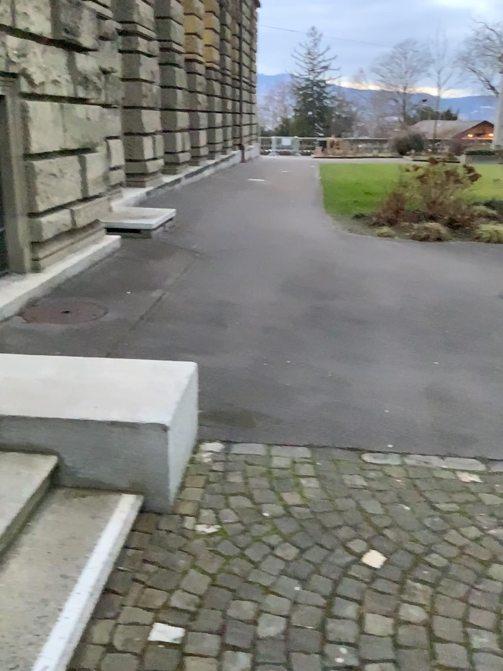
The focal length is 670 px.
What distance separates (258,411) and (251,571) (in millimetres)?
1347

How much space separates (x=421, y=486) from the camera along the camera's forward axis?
2.98m

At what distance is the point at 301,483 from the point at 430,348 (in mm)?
2182

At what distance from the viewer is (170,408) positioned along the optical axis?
2731 millimetres

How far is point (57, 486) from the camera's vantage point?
2678 millimetres

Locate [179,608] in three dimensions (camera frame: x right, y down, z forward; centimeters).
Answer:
(-23, 89, 220)

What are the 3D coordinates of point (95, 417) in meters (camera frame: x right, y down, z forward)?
(-0.61, 0.32, 2.61)

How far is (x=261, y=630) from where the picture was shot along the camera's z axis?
7.00 feet

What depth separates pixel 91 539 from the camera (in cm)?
236

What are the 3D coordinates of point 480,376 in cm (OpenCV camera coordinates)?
(146, 26, 429)

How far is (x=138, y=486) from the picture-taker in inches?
105

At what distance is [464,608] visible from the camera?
2236mm

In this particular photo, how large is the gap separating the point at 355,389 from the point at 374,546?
156 cm

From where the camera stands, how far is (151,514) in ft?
8.76

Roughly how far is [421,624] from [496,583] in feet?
1.23

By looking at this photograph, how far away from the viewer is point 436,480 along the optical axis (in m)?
3.03
